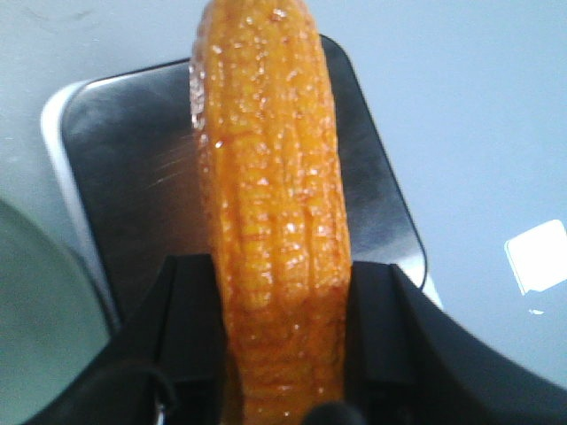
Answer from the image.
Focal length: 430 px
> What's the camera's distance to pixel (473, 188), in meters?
0.277
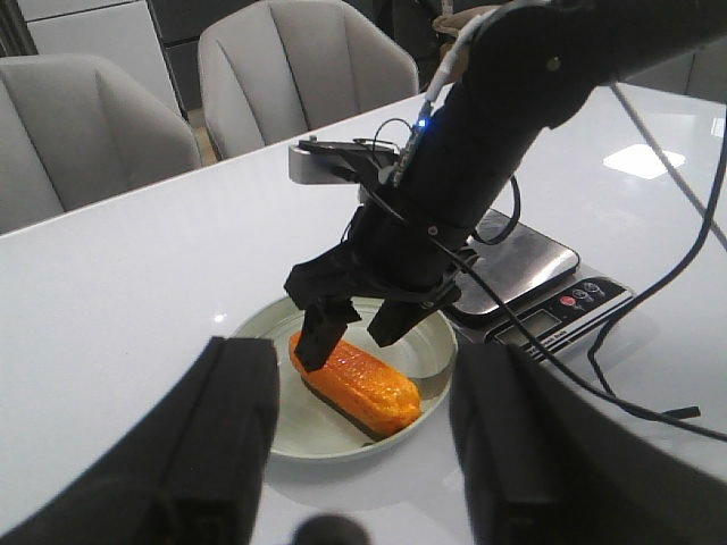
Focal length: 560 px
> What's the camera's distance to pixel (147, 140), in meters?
1.051
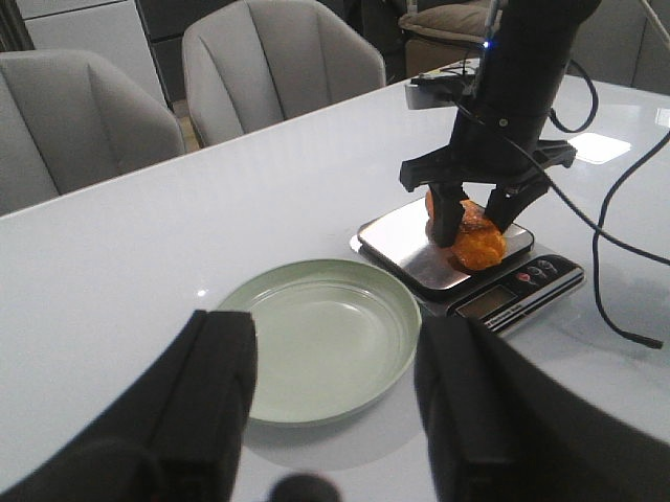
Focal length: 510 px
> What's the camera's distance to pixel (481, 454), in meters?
0.077
